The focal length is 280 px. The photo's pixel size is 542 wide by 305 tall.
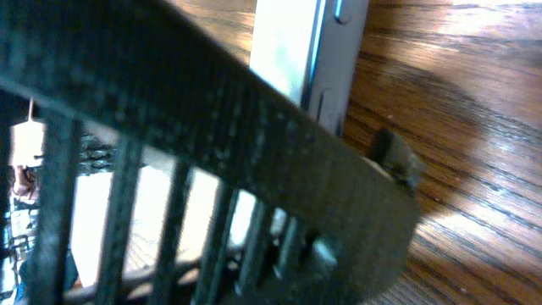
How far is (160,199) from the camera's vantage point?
0.629ft

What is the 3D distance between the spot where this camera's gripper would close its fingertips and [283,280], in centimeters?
4.7

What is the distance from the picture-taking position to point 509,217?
0.061 metres

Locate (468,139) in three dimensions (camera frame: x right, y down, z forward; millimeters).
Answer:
(48, -3, 65)

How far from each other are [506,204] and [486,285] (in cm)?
2.0

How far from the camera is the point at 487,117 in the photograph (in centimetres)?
6.3

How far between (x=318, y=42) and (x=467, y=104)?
3.9 cm

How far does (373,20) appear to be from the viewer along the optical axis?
7.9 centimetres

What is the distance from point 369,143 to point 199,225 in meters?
0.109

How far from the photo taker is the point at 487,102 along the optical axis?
62mm

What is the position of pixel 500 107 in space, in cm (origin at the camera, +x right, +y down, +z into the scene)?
(5.2, -1.0, 6.1)

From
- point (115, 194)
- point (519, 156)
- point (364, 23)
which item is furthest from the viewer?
point (364, 23)

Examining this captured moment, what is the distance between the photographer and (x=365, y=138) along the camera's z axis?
0.275 feet

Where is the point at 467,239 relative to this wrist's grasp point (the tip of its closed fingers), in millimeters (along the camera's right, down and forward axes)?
(49, -13, -28)

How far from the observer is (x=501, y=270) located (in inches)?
2.46

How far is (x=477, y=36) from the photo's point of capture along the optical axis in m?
0.063

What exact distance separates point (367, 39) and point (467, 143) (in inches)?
1.56

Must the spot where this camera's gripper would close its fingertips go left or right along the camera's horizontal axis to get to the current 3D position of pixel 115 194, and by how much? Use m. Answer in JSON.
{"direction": "left", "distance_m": 0.019}

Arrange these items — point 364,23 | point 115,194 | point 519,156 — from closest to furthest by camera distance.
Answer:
point 115,194 → point 519,156 → point 364,23

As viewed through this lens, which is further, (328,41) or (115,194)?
(328,41)

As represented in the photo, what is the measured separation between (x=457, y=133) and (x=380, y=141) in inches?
0.70

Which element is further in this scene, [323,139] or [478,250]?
[478,250]

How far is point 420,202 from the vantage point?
74mm

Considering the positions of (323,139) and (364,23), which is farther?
(364,23)

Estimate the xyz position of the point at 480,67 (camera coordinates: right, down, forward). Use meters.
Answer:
(0.049, -0.019, 0.063)

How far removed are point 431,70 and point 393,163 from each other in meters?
0.026
